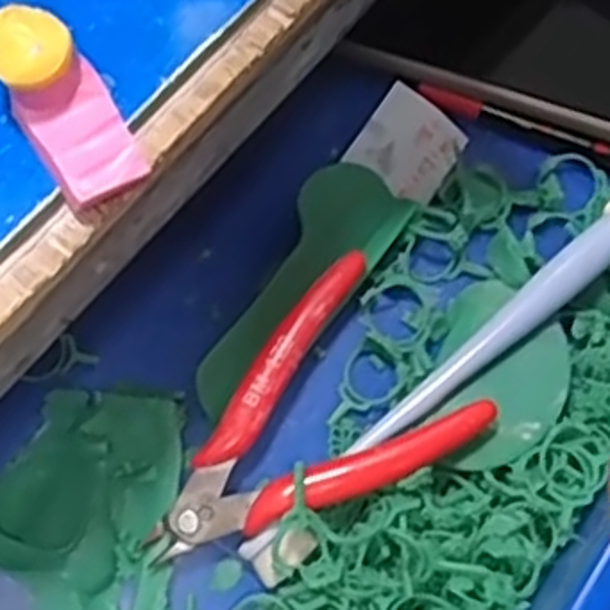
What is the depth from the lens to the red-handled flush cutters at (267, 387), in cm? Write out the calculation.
Edge pixels: (162, 558), (496, 405)
Real span parallel to the image plane ≈ 12.5 cm
Apparent span = √((496 - 162)² + (558 - 405)²) = 367 px
Focal length ≈ 1010 px
Distance = focal length × real span / apparent span = 1010 × 12.5 / 367 = 34.4 cm
